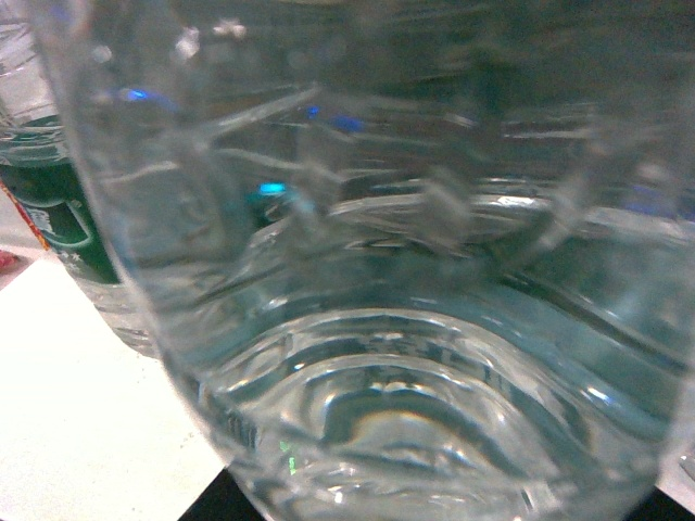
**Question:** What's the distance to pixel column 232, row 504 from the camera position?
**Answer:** 7.4 centimeters

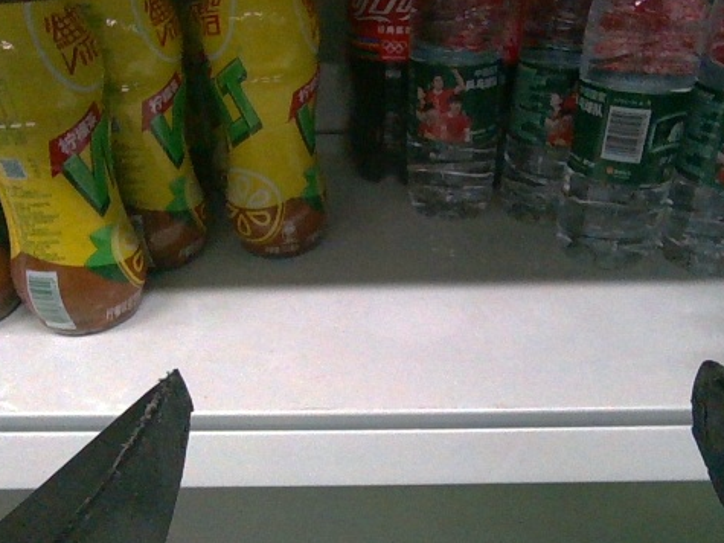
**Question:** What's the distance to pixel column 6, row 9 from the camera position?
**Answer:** 25.6 centimeters

